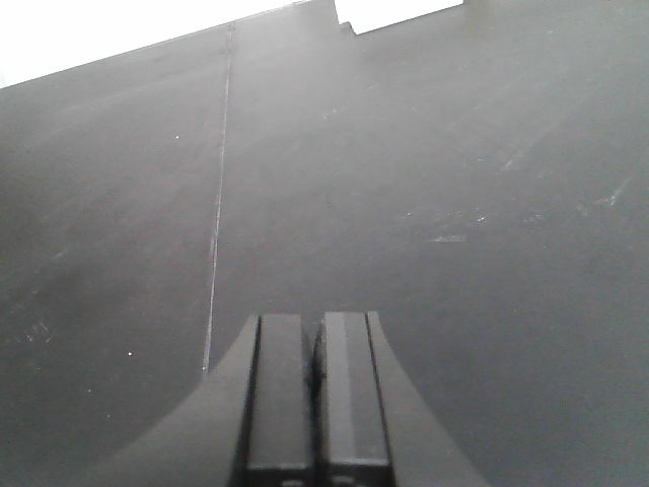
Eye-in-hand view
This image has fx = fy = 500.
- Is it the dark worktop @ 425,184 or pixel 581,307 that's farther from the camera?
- The dark worktop @ 425,184.
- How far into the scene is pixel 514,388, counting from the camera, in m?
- 0.218 m.
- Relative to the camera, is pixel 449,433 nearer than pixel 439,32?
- Yes.
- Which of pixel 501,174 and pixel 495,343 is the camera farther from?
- Pixel 501,174.
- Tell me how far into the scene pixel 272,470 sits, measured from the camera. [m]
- 0.072 m.
